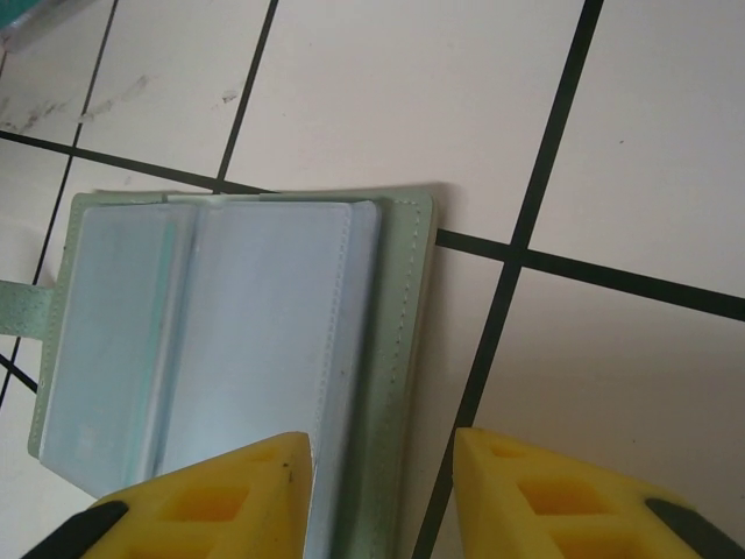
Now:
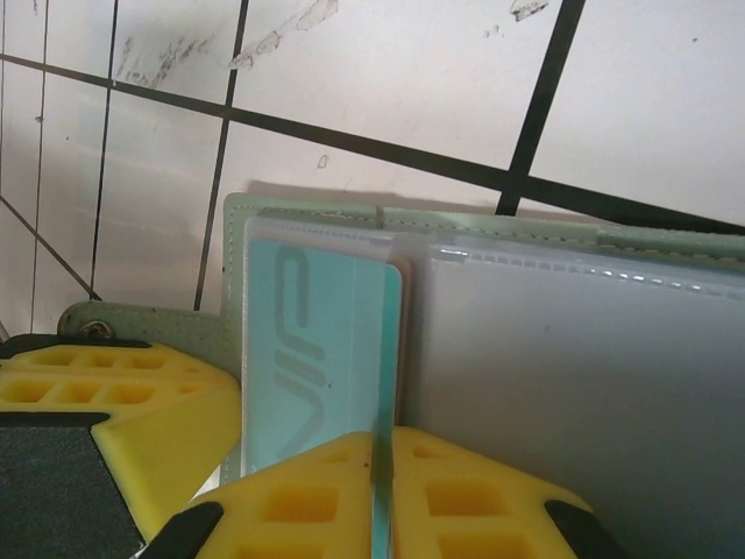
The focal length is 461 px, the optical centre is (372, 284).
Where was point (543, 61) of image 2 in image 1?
[232, 123]
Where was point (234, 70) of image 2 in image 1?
[80, 123]
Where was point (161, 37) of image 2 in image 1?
[32, 99]
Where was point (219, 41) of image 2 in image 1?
[73, 104]
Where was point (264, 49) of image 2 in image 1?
[101, 111]
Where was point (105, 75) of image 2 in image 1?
out of view
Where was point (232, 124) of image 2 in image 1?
[74, 158]
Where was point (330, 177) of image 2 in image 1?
[131, 190]
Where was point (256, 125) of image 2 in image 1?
[90, 159]
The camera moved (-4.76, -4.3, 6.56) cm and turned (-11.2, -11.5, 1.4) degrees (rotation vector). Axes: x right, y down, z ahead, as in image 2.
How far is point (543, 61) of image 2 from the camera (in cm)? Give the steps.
In image 1: (232, 123)
Lens distortion: small
Corrected for the turn = (232, 123) rotated by (11.2, 11.5, -1.4) degrees = (316, 25)
Disparity in x = 316 - 543 = -227 px
Pixels from centre = 316 - 372 = -56 px
Depth = (focal length * move right - pixels from centre * move ahead) / disparity = (461 * (-4.76) - (-56) * 6.56) / (-227) = (-2194.36 - (-367.36)) / (-227) = -1827 / (-227) = 8.0 cm
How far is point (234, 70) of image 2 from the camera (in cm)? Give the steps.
In image 1: (80, 123)
Lens distortion: small
Corrected for the turn = (80, 123) rotated by (11.2, 11.5, -1.4) degrees = (173, 43)
Disparity in x = 173 - 234 = -61 px
Pixels from centre = 173 - 372 = -199 px
Depth = (focal length * move right - pixels from centre * move ahead) / disparity = (461 * (-4.76) - (-199) * 6.56) / (-61) = (-2194.36 - (-1305.44)) / (-61) = -888.92 / (-61) = 14.6 cm
